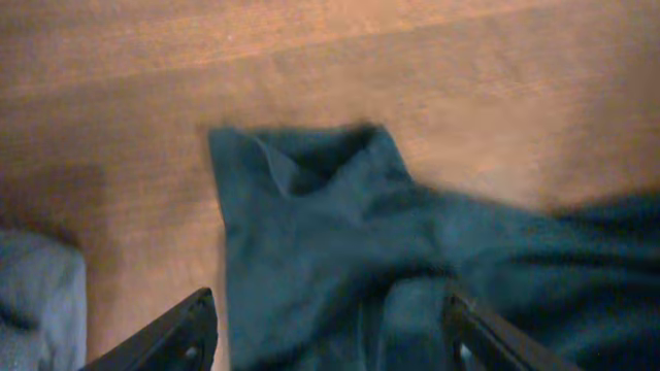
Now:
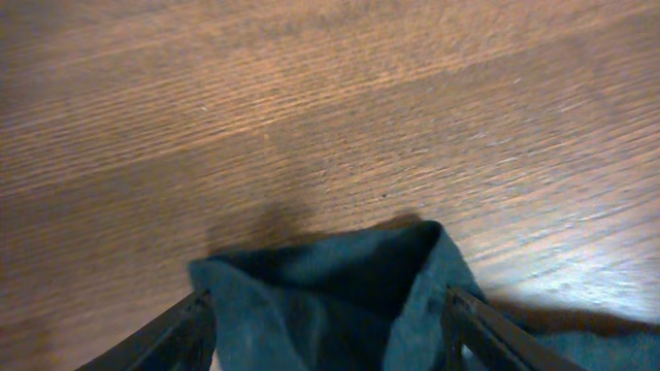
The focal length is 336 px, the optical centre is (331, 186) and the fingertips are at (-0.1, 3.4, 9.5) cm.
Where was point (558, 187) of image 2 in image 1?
[470, 113]
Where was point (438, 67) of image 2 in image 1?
[393, 26]
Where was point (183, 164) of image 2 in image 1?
[211, 72]
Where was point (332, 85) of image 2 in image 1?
[319, 31]
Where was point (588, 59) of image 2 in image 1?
[498, 32]
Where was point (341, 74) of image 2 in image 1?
[326, 24]
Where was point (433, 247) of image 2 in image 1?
[378, 142]
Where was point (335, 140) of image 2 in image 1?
[318, 67]
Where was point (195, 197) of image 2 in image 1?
[217, 95]
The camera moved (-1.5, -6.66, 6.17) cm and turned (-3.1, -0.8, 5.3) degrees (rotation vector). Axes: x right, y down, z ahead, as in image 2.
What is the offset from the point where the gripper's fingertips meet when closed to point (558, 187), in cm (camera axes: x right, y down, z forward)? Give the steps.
In image 1: (470, 113)
Lens distortion: small
Corrected for the turn = (470, 113) rotated by (3.1, 0.8, -5.3) degrees = (469, 80)
Parallax in y = 80 - 187 = -107 px
Pixels from centre = 80 - 186 = -106 px
Depth = (focal length · move down - pixels from centre · move ahead) / parallax = (336 · (-6.66) - (-106) · 6.17) / (-107) = (-2237.76 - (-654.02)) / (-107) = -1583.74 / (-107) = 14.8 cm
Right of the camera = (x - centre x) · depth / focal length = (558 - 331) · 14.8 / 336 = 10.0 cm
Down from the camera = (y - centre y) · depth / focal length = (187 - 186) · 14.8 / 336 = 0.0 cm
Offset = (right, down, depth) - fingertips = (10.0, 0.0, 14.8) - (-0.1, 3.4, 9.5) = (10.1, -3.4, 5.3) cm
Is that point where the fingertips would close? no
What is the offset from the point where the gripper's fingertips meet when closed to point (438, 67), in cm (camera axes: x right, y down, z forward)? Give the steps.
In image 1: (393, 26)
Lens distortion: small
Corrected for the turn = (393, 26) rotated by (3.1, 0.8, -5.3) degrees = (383, -3)
Parallax in y = -3 - 67 = -70 px
Pixels from centre = -3 - 186 = -189 px
Depth = (focal length · move down - pixels from centre · move ahead) / parallax = (336 · (-6.66) - (-189) · 6.17) / (-70) = (-2237.76 - (-1166.13)) / (-70) = -1071.63 / (-70) = 15.3 cm
Right of the camera = (x - centre x) · depth / focal length = (438 - 331) · 15.3 / 336 = 4.9 cm
Down from the camera = (y - centre y) · depth / focal length = (67 - 186) · 15.3 / 336 = -5.4 cm
Offset = (right, down, depth) - fingertips = (4.9, -5.4, 15.3) - (-0.1, 3.4, 9.5) = (5.0, -8.8, 5.8) cm
Is that point where the fingertips would close? no
